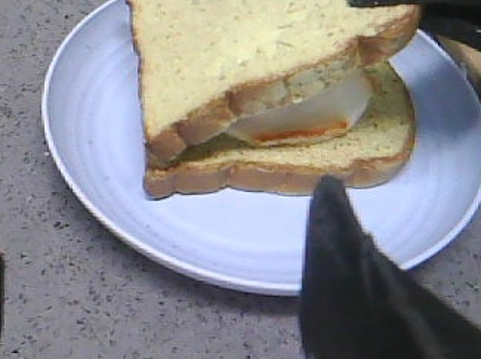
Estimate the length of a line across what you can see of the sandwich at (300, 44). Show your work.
Real size ≈ 12.7 cm
Endpoints: (139, 60), (413, 33)
Size in the image = √((413 - 139)² + (60 - 33)²) = 275 px
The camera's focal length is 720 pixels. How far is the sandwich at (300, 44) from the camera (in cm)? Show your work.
Distance = focal length × real size / size in the image = 720 × 12.7 / 275 = 33.3 cm
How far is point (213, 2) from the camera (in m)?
0.355
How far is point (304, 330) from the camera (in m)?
0.116
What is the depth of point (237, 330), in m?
0.312
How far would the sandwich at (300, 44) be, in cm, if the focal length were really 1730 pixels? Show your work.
Distance = focal length × real size / size in the image = 1730 × 12.7 / 275 = 79.9 cm
